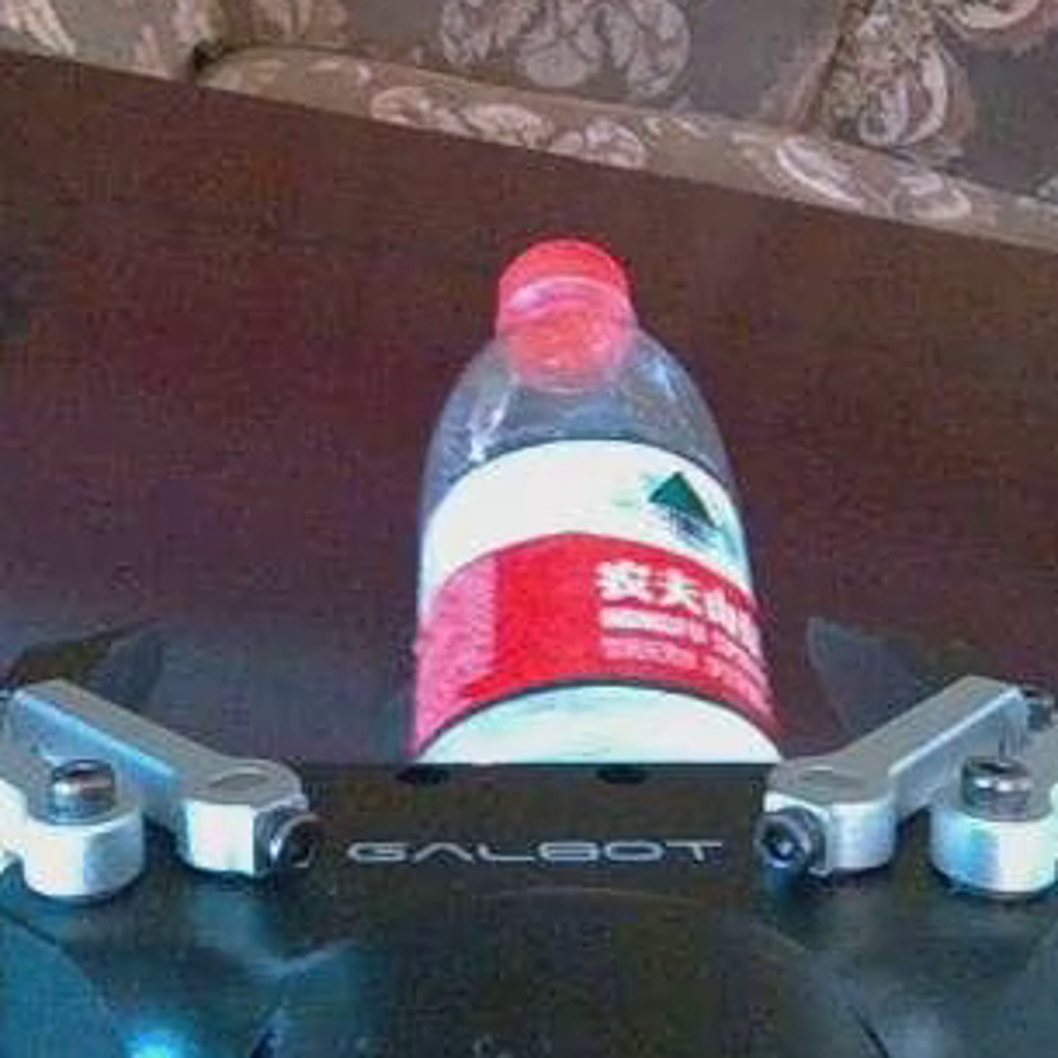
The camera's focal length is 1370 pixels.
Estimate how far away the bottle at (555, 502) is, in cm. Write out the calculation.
Actual size ≈ 6.1 cm
Edges: (421, 504), (737, 500)
Apparent size = sqrt((737 - 421)^2 + (504 - 500)^2) = 316 px
Distance from the camera = focal length * actual size / apparent size = 1370 * 6.1 / 316 = 26.4 cm
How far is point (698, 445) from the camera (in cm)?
26.8
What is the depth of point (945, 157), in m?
1.356
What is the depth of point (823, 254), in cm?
43.9
